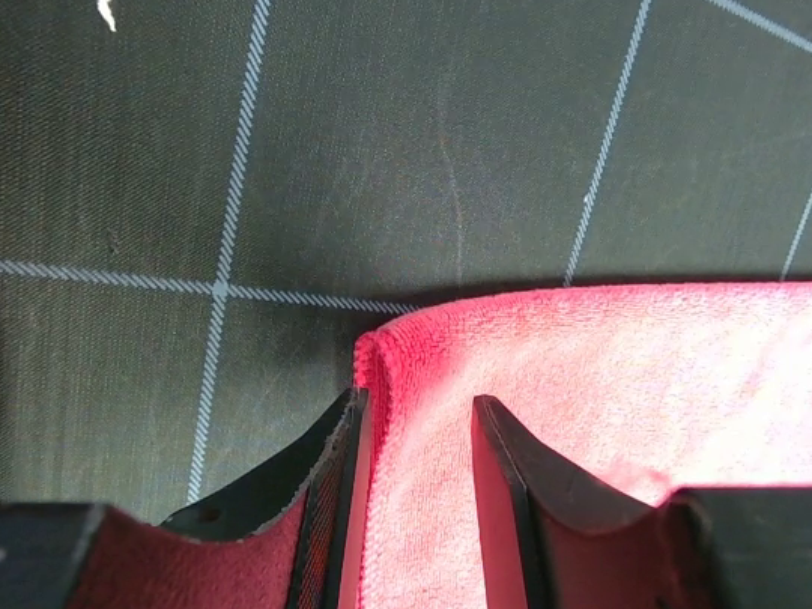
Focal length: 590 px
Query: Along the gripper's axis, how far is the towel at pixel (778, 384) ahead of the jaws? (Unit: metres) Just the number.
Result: 0.056
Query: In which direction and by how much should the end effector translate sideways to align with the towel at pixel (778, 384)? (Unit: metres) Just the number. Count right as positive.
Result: 0.148
